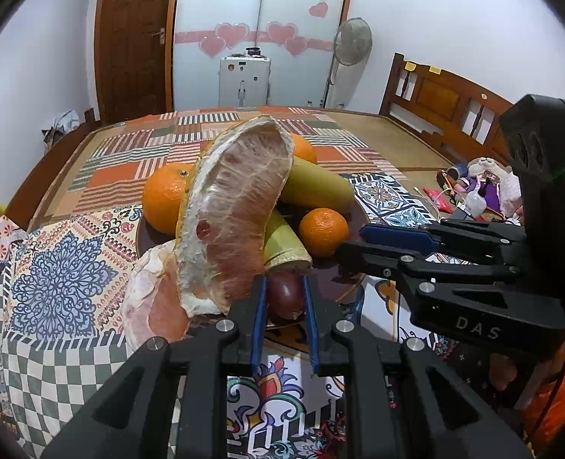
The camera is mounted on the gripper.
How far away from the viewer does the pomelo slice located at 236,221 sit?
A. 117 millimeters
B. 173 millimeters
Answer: A
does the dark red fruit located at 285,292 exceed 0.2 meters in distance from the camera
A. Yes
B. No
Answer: B
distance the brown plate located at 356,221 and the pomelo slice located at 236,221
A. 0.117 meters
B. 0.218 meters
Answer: A
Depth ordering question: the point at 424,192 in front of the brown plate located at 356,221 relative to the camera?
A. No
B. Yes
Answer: A
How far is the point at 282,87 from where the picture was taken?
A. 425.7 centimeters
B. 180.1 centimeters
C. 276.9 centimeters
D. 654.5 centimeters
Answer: B
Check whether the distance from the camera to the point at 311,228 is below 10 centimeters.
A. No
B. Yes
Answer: A
